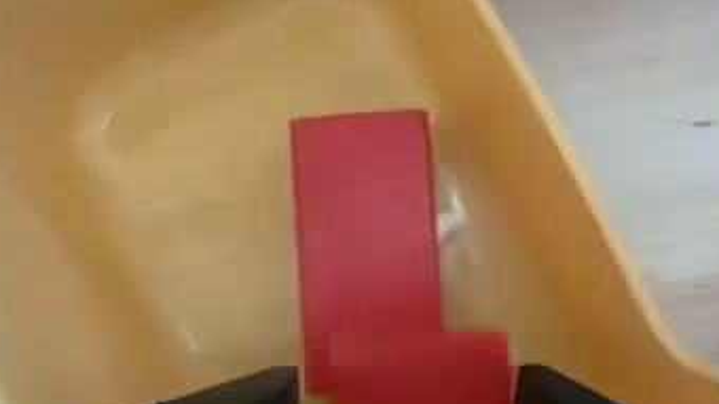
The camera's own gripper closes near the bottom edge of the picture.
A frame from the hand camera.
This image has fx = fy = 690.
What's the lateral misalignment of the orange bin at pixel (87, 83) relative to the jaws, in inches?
left 2.8
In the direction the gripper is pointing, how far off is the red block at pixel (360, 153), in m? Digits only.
0.052
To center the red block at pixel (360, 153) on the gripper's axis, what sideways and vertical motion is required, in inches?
left 0.3, up 1.2
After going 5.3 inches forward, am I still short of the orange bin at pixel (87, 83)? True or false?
false
